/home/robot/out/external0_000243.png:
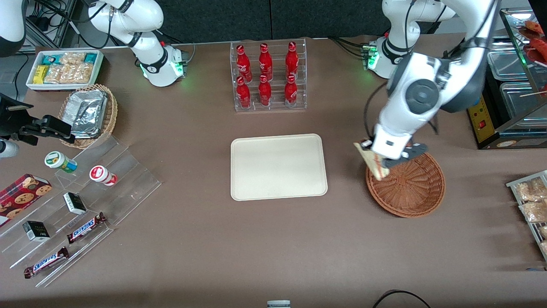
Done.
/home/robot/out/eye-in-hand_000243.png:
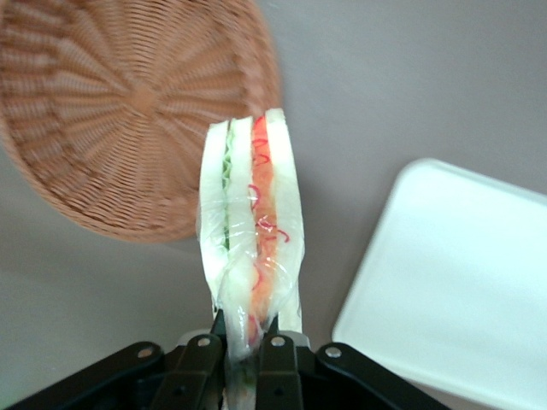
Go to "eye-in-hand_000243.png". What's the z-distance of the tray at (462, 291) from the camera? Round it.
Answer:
about 39 centimetres
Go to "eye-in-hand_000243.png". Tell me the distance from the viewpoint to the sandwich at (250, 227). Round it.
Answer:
about 15 centimetres
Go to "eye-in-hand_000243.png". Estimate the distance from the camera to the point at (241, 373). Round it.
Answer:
about 12 centimetres
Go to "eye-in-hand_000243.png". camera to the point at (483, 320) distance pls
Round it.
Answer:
about 40 centimetres
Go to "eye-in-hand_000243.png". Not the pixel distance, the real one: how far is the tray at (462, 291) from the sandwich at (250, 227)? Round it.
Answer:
about 35 centimetres
